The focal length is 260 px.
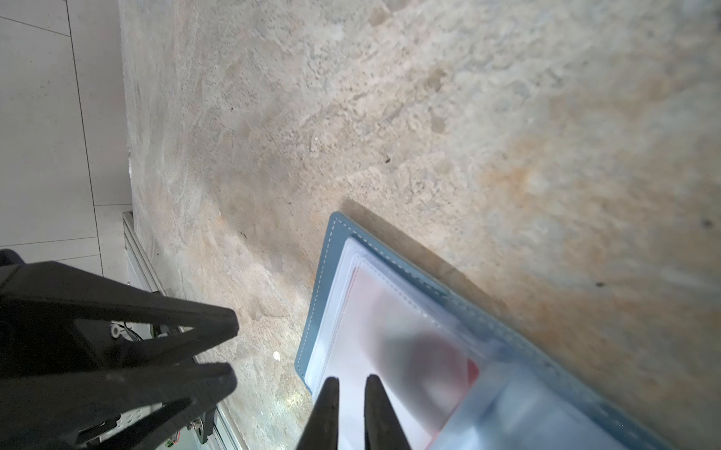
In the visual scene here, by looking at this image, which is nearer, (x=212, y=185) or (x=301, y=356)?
(x=301, y=356)

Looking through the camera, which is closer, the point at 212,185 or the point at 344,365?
the point at 344,365

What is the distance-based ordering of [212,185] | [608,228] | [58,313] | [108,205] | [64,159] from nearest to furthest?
[608,228] → [58,313] → [212,185] → [64,159] → [108,205]

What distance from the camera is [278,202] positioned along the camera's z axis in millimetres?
157

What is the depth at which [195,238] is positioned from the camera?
0.26 m

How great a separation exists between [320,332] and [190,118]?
0.696ft

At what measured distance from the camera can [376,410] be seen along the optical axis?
0.228 feet

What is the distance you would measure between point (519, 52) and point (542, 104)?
0.01 metres

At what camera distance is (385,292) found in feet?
0.32

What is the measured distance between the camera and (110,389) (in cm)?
7.6

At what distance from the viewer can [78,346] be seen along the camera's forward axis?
0.328ft

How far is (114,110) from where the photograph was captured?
0.41 meters

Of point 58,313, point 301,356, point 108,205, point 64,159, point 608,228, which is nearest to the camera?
point 608,228

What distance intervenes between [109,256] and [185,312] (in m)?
0.55

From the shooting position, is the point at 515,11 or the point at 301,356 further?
the point at 301,356

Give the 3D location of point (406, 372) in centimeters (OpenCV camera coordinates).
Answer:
(1.7, 5.1, 9.5)

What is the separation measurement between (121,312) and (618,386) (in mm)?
165

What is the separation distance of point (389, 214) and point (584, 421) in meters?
0.08

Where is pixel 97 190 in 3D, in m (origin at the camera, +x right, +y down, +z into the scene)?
(-0.452, -0.057, 0.434)

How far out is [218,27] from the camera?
18.0 cm

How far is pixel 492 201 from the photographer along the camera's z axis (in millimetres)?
84

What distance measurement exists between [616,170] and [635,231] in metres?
0.01

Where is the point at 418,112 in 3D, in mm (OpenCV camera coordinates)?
(20, -37, 97)
